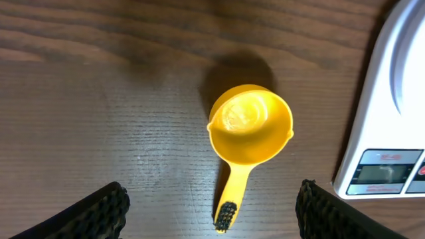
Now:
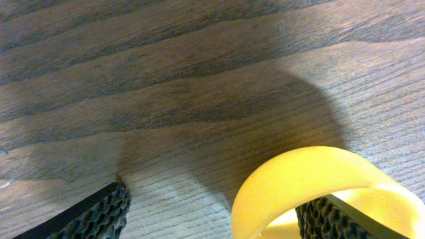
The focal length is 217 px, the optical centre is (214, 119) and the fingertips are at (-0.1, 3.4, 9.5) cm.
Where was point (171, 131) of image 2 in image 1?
[197, 58]
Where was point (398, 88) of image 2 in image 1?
[300, 82]
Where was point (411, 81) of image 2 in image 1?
[305, 81]
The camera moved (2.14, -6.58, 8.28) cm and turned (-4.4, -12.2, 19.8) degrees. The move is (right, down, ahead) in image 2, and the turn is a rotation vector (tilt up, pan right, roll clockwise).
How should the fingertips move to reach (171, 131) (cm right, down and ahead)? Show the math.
Same point in image 1: (197, 58)
Lens distortion: small
Corrected for the turn = (197, 58) rotated by (4.4, 12.2, -19.8) degrees = (220, 42)
Shift in y = 42 - 131 = -89 px
Pixels from centre = 42 - 119 = -77 px
Depth = (focal length × move down - pixels from centre × move ahead) / shift = (217 × (-6.58) - (-77) × 8.28) / (-89) = (-1427.86 - (-637.56)) / (-89) = -790.3 / (-89) = 8.9 cm
Right of the camera = (x - centre x) × depth / focal length = (171 - 214) × 8.9 / 217 = -1.8 cm
Down from the camera = (y - centre y) × depth / focal length = (131 - 119) × 8.9 / 217 = 0.5 cm
From the fingertips = (right, down, depth) - fingertips = (-1.8, 0.5, 8.9) - (-0.1, 3.4, 9.5) = (-1.7, -2.9, -0.6) cm
Between the fingers? no
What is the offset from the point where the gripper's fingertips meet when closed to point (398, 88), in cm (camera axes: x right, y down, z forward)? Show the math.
Same point in image 1: (300, 82)
Lens distortion: small
Corrected for the turn = (300, 82) rotated by (4.4, 12.2, -19.8) degrees = (337, 20)
Shift in y = 20 - 88 = -68 px
Pixels from centre = 20 - 119 = -99 px
Depth = (focal length × move down - pixels from centre × move ahead) / shift = (217 × (-6.58) - (-99) × 8.28) / (-68) = (-1427.86 - (-819.72)) / (-68) = -608.14 / (-68) = 8.9 cm
Right of the camera = (x - centre x) × depth / focal length = (398 - 214) × 8.9 / 217 = 7.5 cm
Down from the camera = (y - centre y) × depth / focal length = (88 - 119) × 8.9 / 217 = -1.3 cm
From the fingertips = (right, down, depth) - fingertips = (7.5, -1.3, 8.9) - (-0.1, 3.4, 9.5) = (7.6, -4.7, -0.6) cm
Between the fingers? no
